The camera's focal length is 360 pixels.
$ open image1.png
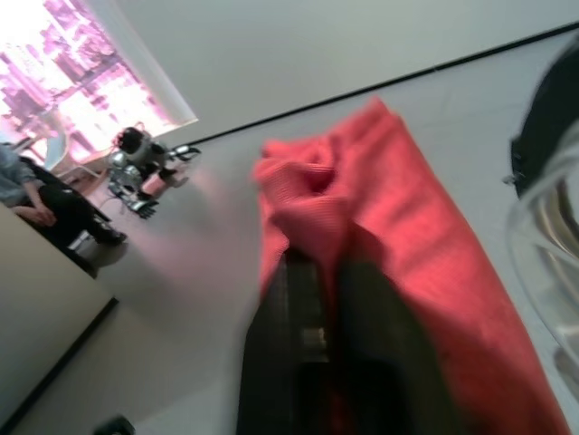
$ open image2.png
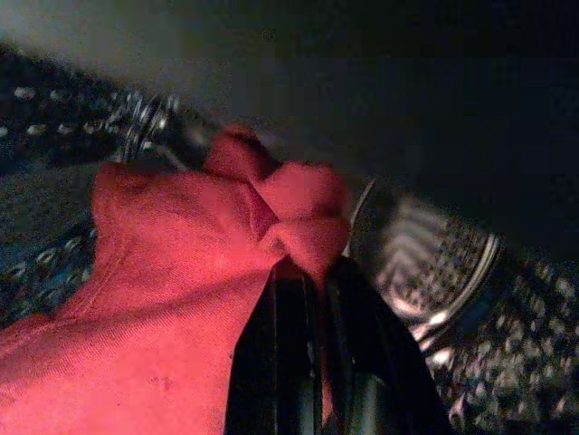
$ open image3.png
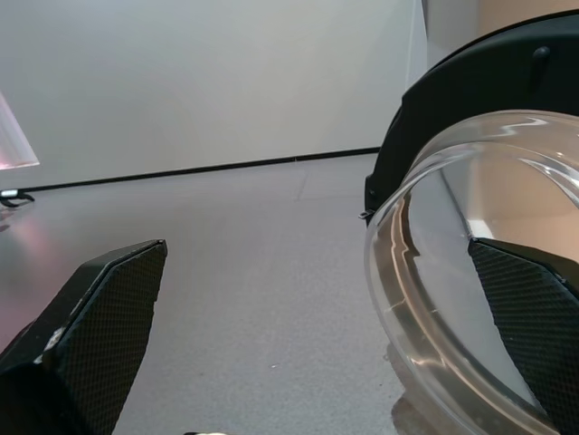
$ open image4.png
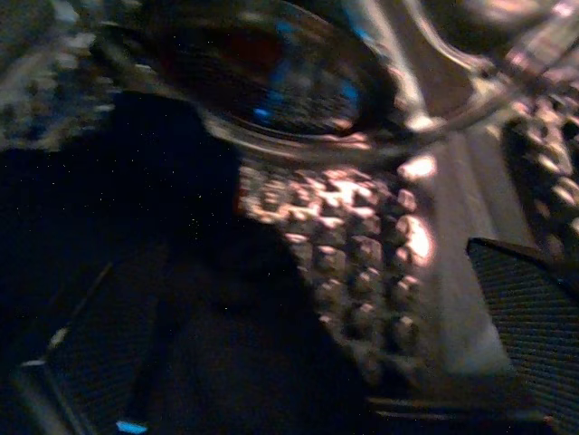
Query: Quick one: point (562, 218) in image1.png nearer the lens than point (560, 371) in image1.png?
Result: yes
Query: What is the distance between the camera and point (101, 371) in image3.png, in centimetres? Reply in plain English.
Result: Point (101, 371) in image3.png sits about 7.0 centimetres away.
